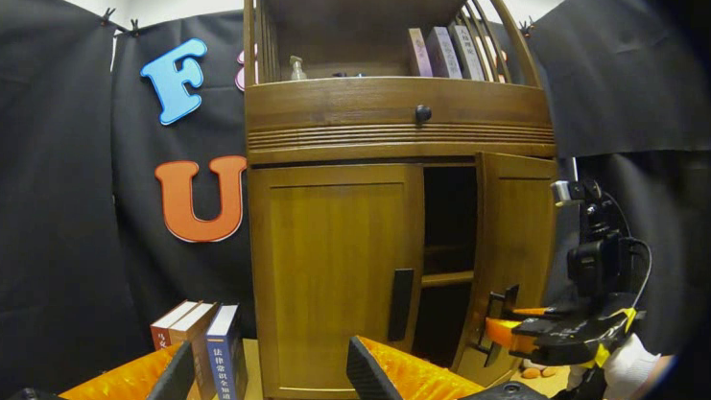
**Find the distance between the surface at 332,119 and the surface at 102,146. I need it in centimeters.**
Just about 74.6 centimeters.

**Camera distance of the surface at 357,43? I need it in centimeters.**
Estimated at 83.5 centimeters.

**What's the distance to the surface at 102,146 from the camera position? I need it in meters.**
0.673 meters.

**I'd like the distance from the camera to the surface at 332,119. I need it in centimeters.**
Roughly 44.5 centimeters.

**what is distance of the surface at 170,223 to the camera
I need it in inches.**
It's 31.7 inches away.

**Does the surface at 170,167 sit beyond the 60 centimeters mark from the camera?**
Yes.

